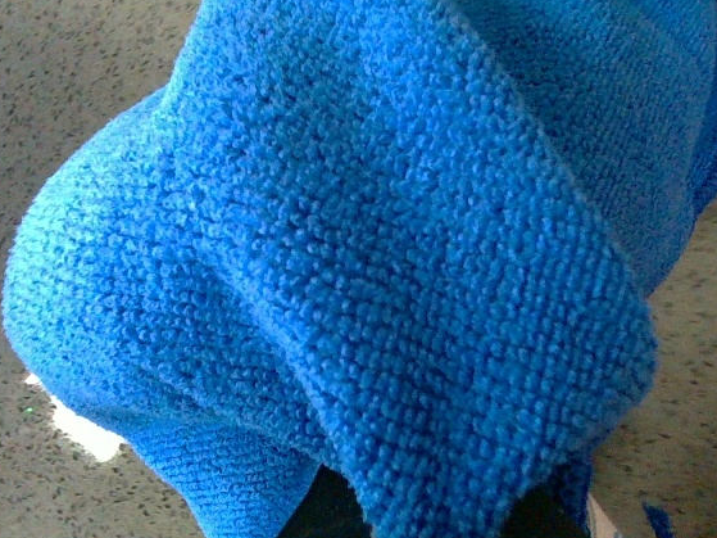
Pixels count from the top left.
[request] quick q: the surface at 69,204 under 10cm from the cam? Write 1 for yes and 0 for no.
[reply] 1
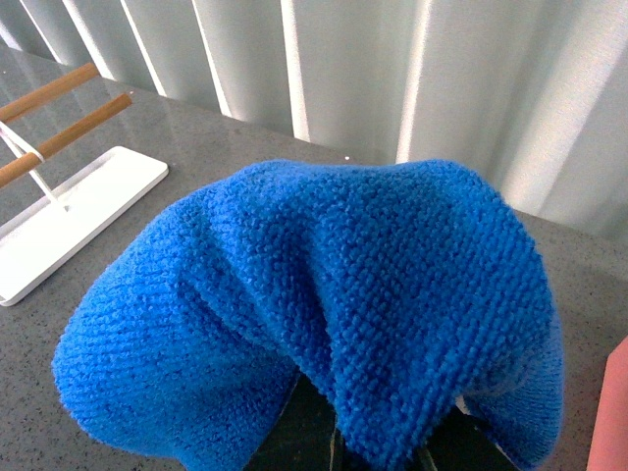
[request] quick q: the surface at 596,380 under 10cm from the cam? Write 1 for yes and 0 for no.
[reply] 0
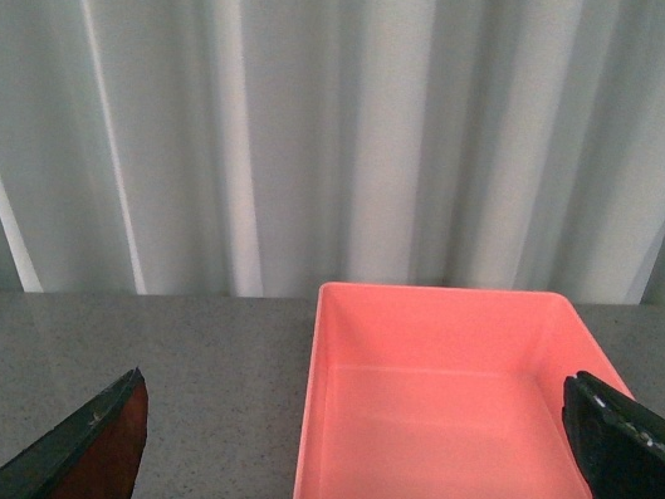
[request] quick q: the surface at 630,480 under 3.8cm from the cam? Write 1 for yes and 0 for no.
[reply] 0
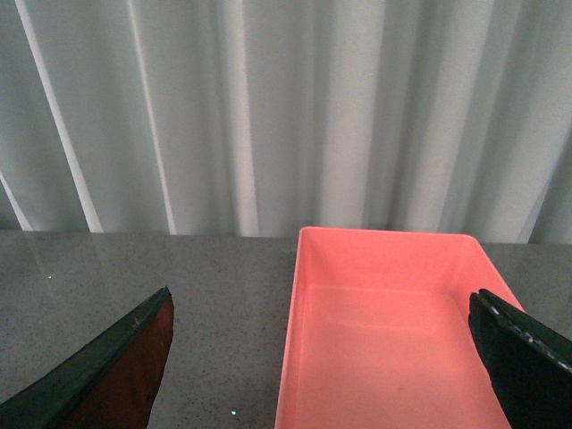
[request] quick q: the surface at 86,111 under 30cm from the cam? Write 1 for yes and 0 for no.
[reply] 0
